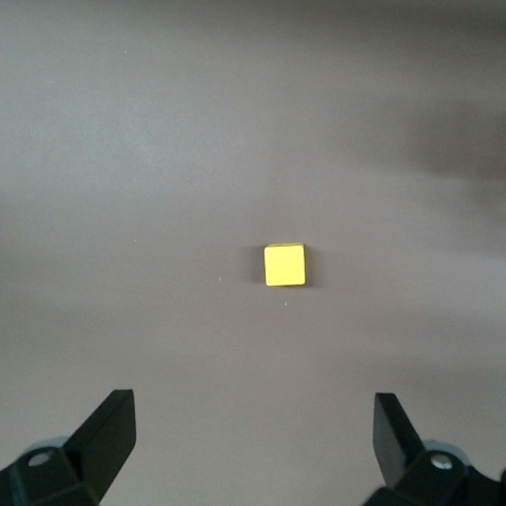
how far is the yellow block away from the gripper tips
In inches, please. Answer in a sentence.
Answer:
The fingertips are 14.0 inches from the yellow block.
